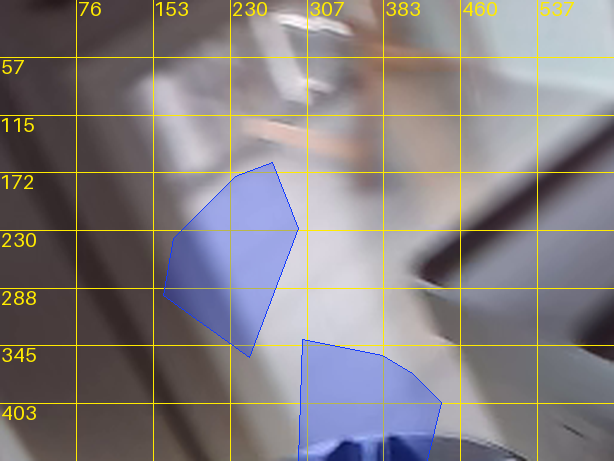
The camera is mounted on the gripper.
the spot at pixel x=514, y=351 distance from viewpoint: 709 mm.
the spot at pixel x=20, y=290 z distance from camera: 708 mm.
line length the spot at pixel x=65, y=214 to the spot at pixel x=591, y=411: 361 mm.
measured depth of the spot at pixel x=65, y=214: 714 mm.
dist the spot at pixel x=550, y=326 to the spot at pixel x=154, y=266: 275 mm.
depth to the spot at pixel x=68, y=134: 703 mm.
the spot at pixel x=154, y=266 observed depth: 756 mm.
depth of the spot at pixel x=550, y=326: 679 mm.
